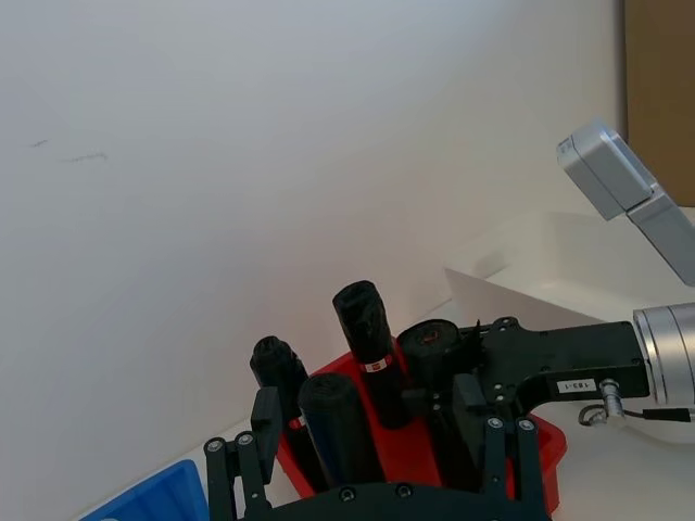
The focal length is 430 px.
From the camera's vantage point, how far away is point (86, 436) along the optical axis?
0.455 metres

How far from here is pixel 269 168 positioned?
0.500 m

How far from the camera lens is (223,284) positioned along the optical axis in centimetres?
49.9

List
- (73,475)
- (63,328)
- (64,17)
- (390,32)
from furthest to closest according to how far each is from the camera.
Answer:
(390,32), (73,475), (63,328), (64,17)

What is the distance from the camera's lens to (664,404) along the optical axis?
0.240 metres

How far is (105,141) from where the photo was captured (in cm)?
41.9

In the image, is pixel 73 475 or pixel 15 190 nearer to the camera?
pixel 15 190

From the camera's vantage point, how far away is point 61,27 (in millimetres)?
387

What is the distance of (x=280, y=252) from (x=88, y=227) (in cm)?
20.5

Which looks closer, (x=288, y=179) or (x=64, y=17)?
(x=64, y=17)

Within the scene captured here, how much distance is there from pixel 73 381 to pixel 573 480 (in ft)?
1.587

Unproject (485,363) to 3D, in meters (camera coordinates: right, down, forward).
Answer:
(0.093, 0.074, 0.290)

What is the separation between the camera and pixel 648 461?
0.346 m

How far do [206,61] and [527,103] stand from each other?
0.492 m

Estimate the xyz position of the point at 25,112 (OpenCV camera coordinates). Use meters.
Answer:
(-0.295, -0.130, 0.386)

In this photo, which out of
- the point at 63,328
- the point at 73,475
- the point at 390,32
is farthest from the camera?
the point at 390,32

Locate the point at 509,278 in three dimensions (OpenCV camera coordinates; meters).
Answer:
(0.224, 0.033, 0.598)

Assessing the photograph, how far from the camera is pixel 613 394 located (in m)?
0.242

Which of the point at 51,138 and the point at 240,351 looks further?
the point at 240,351

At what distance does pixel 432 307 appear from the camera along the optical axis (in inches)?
26.02

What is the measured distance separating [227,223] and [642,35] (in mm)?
750

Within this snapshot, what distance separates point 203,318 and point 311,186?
0.203m

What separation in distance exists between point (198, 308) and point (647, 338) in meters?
0.424
